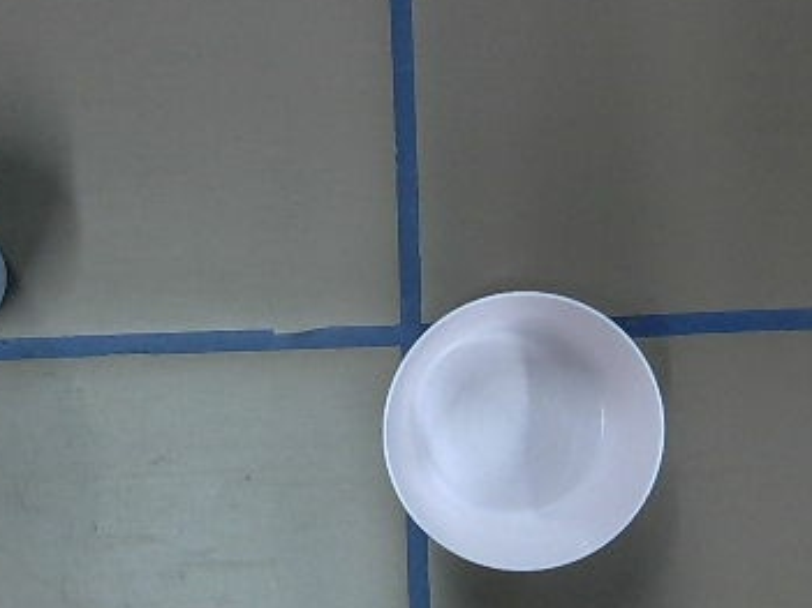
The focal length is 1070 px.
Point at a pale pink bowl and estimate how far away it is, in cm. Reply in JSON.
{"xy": [523, 428], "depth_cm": 49.5}
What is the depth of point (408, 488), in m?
0.470
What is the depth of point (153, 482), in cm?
50.1
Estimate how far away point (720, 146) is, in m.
0.488
